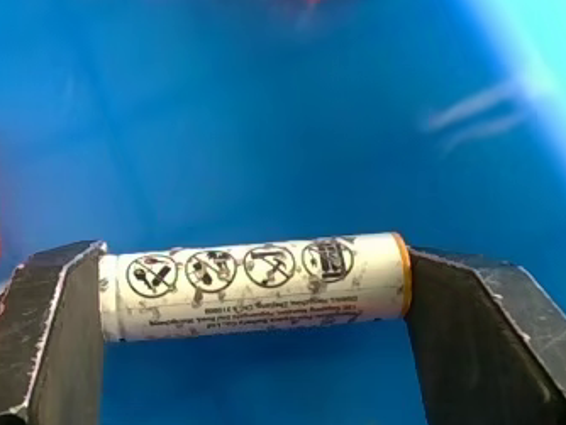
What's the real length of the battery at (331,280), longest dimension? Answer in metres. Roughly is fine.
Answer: 0.05 metres
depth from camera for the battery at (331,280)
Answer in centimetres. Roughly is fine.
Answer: 10 centimetres
